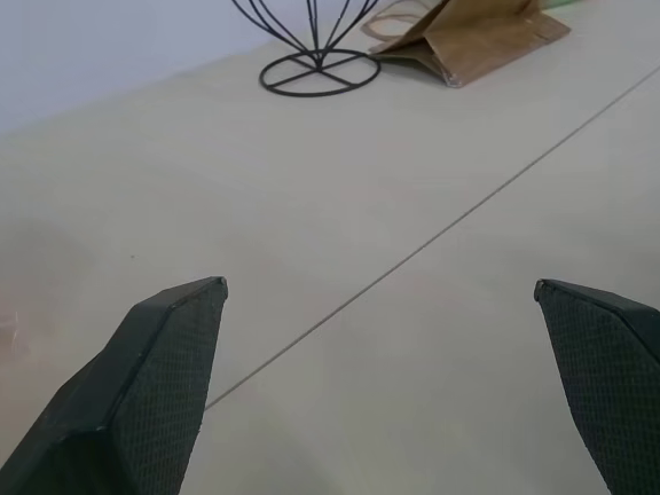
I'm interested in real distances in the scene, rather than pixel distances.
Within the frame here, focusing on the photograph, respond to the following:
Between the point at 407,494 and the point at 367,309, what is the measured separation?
0.091m

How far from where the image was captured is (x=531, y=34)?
0.494m

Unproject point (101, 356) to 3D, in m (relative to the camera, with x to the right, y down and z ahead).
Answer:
(-0.033, 0.016, 0.065)

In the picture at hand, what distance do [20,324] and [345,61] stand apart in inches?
15.93

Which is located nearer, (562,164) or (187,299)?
(187,299)

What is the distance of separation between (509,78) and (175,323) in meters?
0.447

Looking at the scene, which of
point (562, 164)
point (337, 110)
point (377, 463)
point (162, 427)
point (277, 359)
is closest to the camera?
point (162, 427)

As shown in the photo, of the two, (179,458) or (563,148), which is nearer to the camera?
(179,458)

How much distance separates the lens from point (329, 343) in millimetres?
213

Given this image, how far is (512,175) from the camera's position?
306 mm

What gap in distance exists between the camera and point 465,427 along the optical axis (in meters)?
0.170

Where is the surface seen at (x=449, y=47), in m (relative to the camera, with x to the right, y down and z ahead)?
(0.115, -0.193, 0.435)

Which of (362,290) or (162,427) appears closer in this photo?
(162,427)

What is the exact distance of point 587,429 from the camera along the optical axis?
7.9 centimetres

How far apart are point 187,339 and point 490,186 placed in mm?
262

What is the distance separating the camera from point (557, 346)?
3.62 inches

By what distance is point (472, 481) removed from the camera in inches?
6.07

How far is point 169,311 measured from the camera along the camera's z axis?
2.94 inches

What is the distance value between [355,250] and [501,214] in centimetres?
9.3

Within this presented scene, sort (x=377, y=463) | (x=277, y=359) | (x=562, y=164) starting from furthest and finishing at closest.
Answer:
1. (x=562, y=164)
2. (x=277, y=359)
3. (x=377, y=463)

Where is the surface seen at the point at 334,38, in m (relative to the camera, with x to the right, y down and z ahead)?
(0.005, -0.261, 0.567)

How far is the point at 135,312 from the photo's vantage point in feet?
0.246

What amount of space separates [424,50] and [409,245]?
27.1 cm
